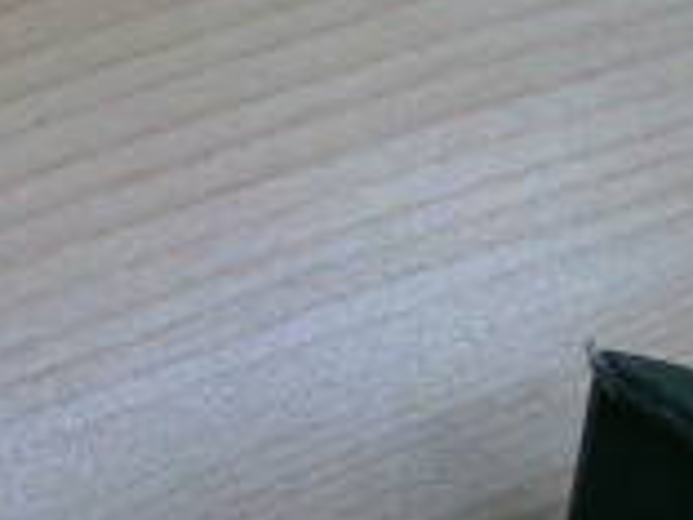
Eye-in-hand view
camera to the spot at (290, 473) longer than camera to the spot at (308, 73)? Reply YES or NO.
NO
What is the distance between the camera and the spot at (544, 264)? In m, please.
approx. 0.135 metres
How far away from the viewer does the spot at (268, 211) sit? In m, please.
approx. 0.131 metres
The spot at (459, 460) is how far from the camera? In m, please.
approx. 0.118 metres
